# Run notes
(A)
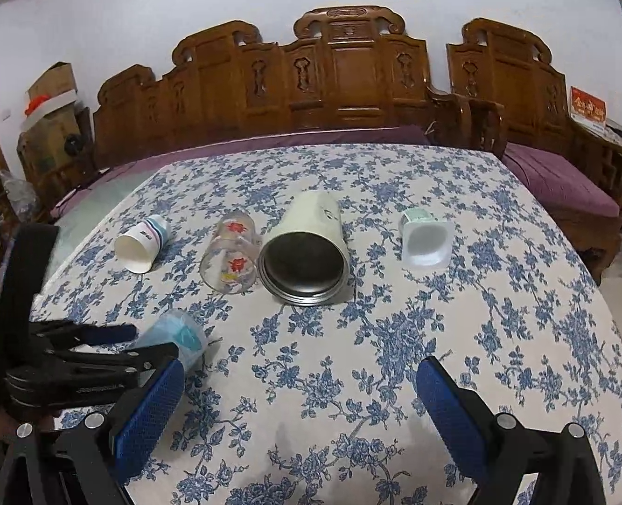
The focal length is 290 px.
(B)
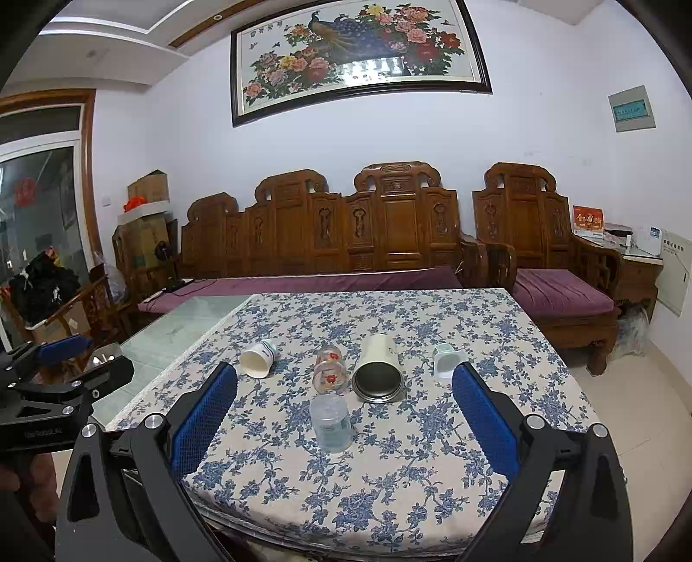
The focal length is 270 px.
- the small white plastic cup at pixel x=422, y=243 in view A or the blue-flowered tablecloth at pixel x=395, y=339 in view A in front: the blue-flowered tablecloth
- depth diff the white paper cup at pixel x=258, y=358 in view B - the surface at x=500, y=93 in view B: -59.5 centimetres
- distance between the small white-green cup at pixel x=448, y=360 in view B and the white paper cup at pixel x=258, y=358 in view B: 38.8 centimetres
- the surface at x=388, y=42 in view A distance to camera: 104.7 centimetres
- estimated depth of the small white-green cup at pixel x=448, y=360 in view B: 47.4 centimetres
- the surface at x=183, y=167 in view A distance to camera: 76.6 centimetres
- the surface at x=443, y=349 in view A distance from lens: 24.0 centimetres
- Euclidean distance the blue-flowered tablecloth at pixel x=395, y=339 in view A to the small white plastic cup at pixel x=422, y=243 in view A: 11.9 centimetres
